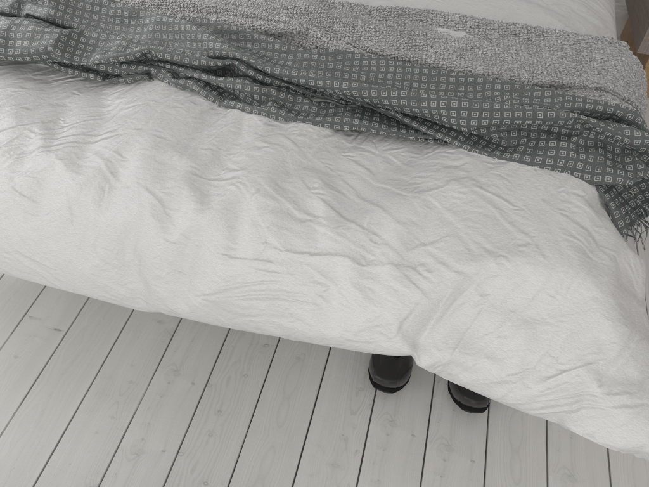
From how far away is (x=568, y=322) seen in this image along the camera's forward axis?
1063 mm

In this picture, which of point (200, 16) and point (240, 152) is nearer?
point (240, 152)

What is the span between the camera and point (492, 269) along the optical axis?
1087mm

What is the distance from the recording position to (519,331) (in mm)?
1077

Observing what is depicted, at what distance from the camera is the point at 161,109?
134 centimetres

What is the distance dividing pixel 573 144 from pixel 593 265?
281mm

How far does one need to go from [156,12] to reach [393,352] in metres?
1.10

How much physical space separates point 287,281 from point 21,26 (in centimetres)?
100

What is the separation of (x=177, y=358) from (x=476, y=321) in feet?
2.69

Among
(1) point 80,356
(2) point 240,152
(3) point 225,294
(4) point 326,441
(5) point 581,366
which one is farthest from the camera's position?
(1) point 80,356

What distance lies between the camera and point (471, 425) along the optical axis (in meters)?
1.40

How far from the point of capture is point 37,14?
5.06 ft

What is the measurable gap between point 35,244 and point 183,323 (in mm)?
479

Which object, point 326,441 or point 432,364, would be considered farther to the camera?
point 326,441

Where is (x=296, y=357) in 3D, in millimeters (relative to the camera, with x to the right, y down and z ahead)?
(-76, 308, 1519)

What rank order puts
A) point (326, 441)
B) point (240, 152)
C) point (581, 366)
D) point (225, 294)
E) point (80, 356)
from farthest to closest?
1. point (80, 356)
2. point (326, 441)
3. point (240, 152)
4. point (225, 294)
5. point (581, 366)

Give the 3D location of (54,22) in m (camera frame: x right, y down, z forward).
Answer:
(-0.74, -0.61, 1.54)

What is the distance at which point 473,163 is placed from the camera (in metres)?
1.24

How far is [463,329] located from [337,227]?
32cm

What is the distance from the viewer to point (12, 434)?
4.49ft

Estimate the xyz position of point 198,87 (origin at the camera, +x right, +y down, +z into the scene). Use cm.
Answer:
(-31, -38, 138)

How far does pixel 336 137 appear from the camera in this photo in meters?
1.33

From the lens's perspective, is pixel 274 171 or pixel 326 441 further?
pixel 326 441
